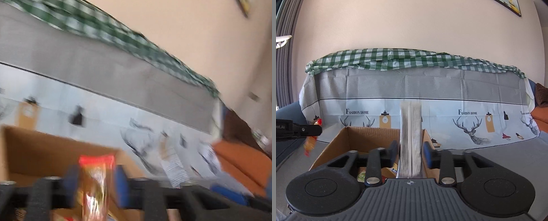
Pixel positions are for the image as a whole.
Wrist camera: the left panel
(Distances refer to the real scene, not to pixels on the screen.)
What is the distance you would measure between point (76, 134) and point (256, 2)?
1978 mm

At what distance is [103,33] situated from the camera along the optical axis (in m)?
0.657

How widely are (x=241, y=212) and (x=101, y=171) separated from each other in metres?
0.096

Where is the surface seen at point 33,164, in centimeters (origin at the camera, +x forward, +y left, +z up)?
(35.5, 19.4, -10.3)

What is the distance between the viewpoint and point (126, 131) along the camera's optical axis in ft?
2.645

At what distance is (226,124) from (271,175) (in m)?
0.521

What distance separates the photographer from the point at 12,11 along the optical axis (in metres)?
0.444

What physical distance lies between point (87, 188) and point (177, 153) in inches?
36.34

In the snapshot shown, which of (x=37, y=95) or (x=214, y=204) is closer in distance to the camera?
(x=214, y=204)

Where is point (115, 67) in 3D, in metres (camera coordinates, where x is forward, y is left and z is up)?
(0.731, 0.070, 0.152)

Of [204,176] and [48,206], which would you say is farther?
[204,176]

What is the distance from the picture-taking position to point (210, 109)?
4.320ft

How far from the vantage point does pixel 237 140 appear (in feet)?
4.374

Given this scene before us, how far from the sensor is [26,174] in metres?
0.356

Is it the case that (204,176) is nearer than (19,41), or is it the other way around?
(19,41)

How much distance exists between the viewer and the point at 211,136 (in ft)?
4.445

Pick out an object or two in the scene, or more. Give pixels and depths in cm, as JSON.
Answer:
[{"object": "box", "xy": [48, 153], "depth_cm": 36.4}, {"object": "red-and-gold candy wrapper", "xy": [96, 184], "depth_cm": 13.3}]

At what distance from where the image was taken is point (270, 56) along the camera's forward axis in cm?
234.4
